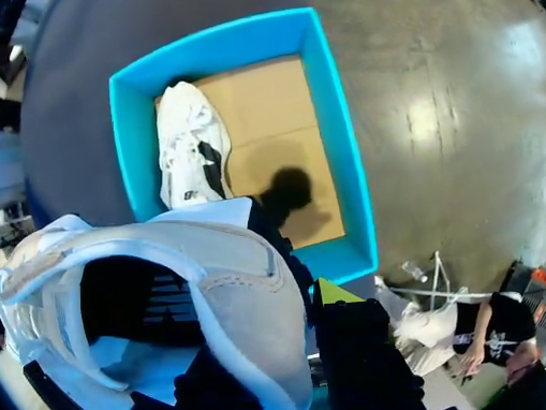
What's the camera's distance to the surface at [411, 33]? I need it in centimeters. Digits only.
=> 96.2
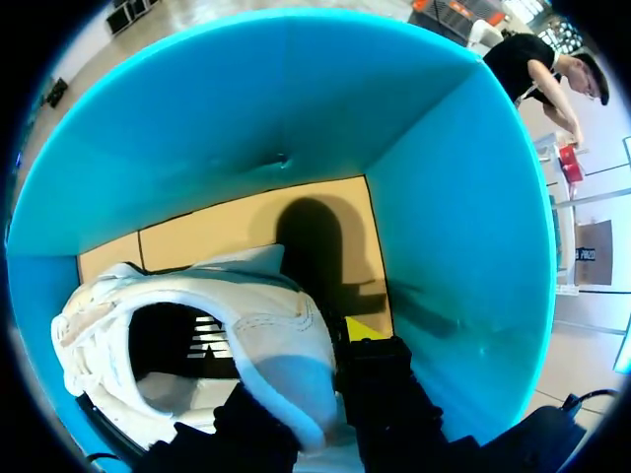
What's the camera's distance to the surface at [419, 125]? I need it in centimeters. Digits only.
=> 8.5
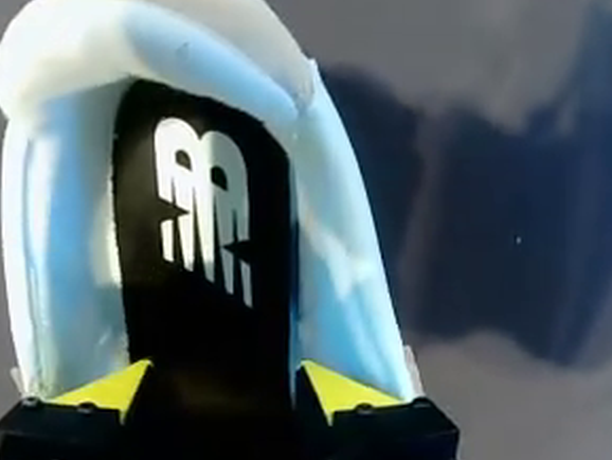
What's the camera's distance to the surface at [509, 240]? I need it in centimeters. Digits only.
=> 18.9
